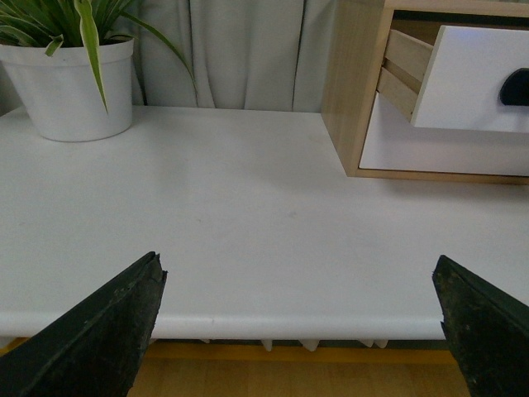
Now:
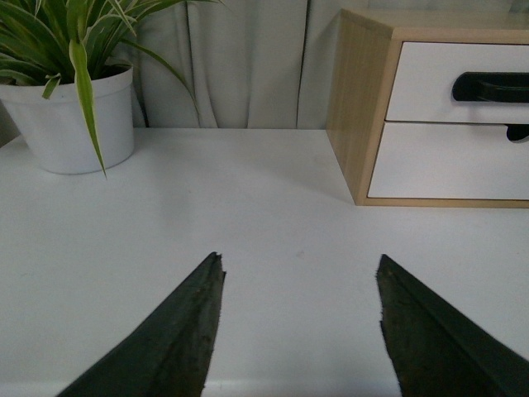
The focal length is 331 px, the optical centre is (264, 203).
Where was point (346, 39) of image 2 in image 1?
[342, 19]
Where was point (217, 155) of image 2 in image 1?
[214, 131]
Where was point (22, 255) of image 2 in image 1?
[20, 208]
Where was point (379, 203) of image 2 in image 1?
[370, 175]
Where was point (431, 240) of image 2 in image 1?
[418, 207]
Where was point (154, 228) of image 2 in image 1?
[150, 190]
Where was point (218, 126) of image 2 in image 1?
[216, 106]
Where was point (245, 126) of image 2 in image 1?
[242, 107]
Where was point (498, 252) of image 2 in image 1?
[482, 219]
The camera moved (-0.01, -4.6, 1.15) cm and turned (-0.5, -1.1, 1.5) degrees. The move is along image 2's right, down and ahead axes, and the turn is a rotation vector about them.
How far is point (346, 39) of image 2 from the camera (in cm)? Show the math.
Same point in image 1: (342, 19)
Lens distortion: small
With the camera's turn undone = (342, 19) rotated by (0.5, 1.1, -1.5) degrees = (344, 12)
Disparity in y = 12 - 39 = -27 px
Pixels from centre = 12 - 203 = -191 px
Depth = (focal length × move down - pixels from centre × move ahead) / disparity = (331 × (-4.6) - (-191) × 1.15) / (-27) = (-1522.6 - (-219.65)) / (-27) = -1302.95 / (-27) = 48.3 cm
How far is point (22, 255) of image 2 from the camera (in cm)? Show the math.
Same point in image 1: (20, 208)
Lens distortion: small
With the camera's turn undone = (20, 208) rotated by (0.5, 1.1, -1.5) degrees = (30, 211)
Disparity in y = 211 - 255 = -44 px
Pixels from centre = 211 - 203 = 8 px
Depth = (focal length × move down - pixels from centre × move ahead) / disparity = (331 × (-4.6) - 8 × 1.15) / (-44) = (-1522.6 - 9.2) / (-44) = -1531.8 / (-44) = 34.8 cm
